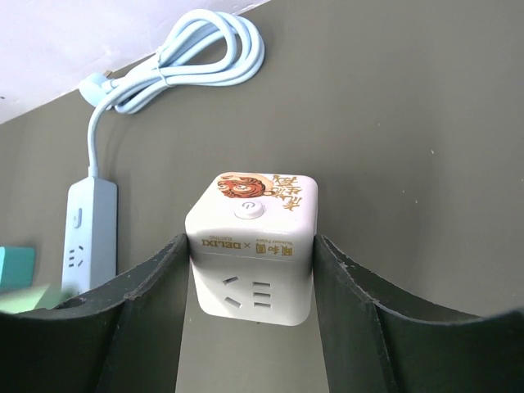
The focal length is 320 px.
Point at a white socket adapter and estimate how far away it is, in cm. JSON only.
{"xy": [251, 225], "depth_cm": 12.7}
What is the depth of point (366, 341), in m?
0.073
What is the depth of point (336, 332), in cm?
10.2
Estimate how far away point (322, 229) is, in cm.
19.8
